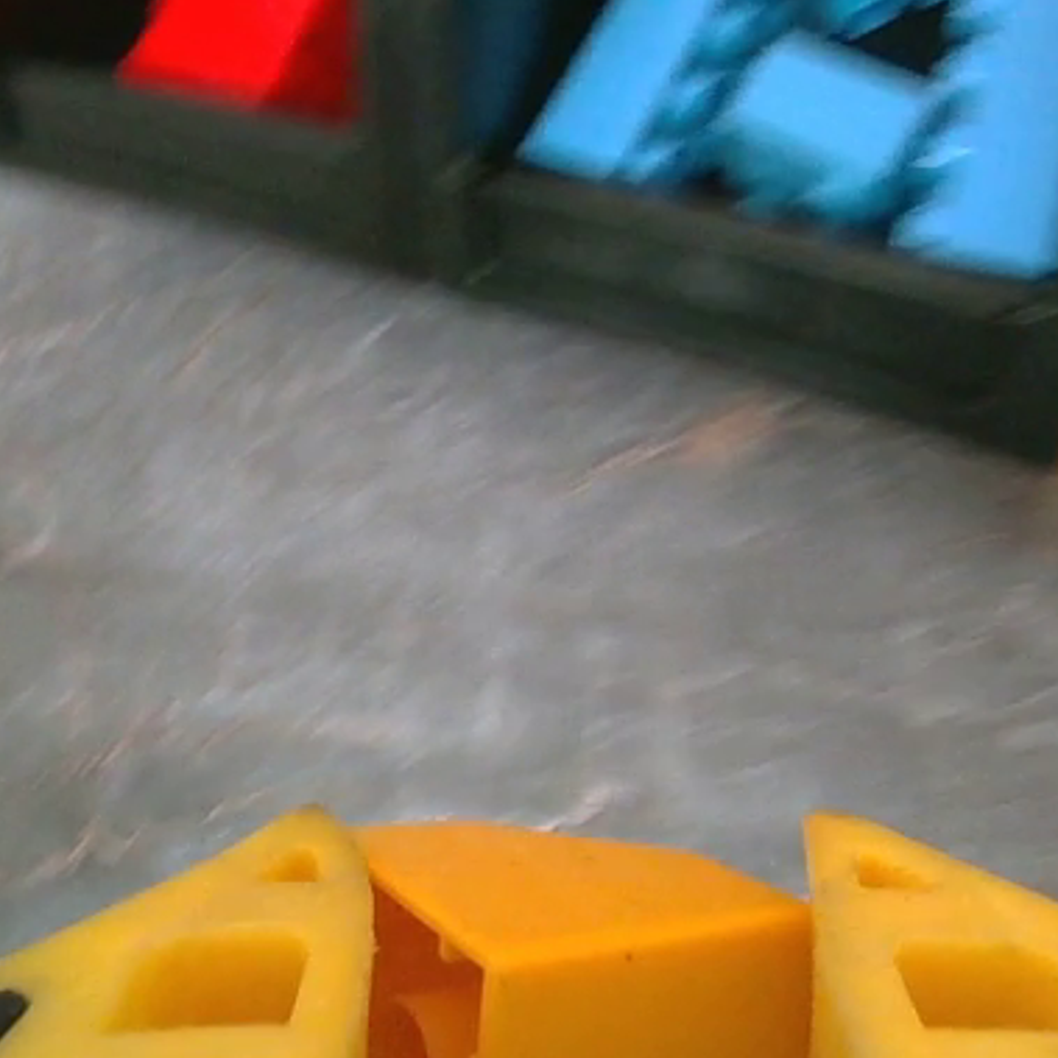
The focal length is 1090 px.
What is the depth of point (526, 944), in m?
0.070
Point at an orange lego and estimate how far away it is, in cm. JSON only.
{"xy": [565, 914], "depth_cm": 7.6}
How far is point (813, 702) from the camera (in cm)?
19.6
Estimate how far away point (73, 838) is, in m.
0.221
